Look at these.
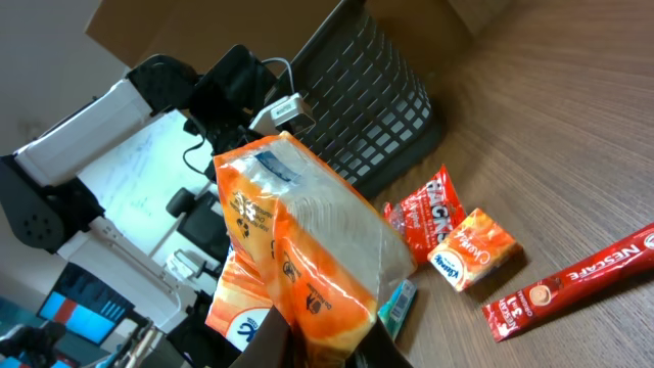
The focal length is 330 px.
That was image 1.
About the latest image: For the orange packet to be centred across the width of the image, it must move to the left.
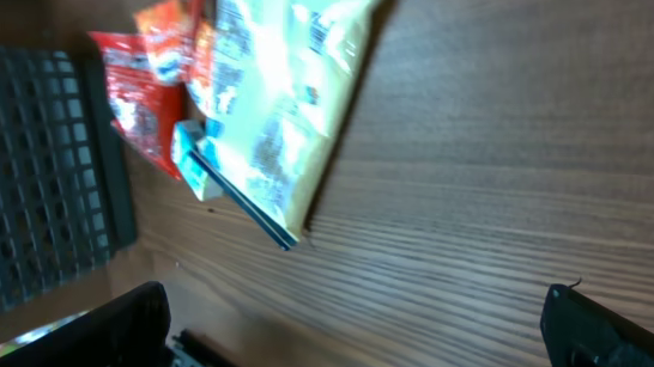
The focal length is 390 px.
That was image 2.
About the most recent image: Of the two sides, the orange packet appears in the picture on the left.
